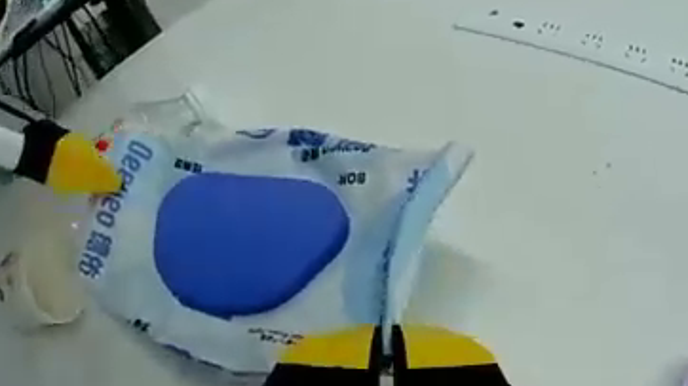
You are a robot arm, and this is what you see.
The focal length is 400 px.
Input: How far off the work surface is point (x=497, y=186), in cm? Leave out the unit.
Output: 0.0
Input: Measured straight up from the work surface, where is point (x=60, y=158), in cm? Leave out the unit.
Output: 10.6
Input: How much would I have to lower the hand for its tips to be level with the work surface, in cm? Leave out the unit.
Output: 6.1
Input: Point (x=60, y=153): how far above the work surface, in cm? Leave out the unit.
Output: 10.7
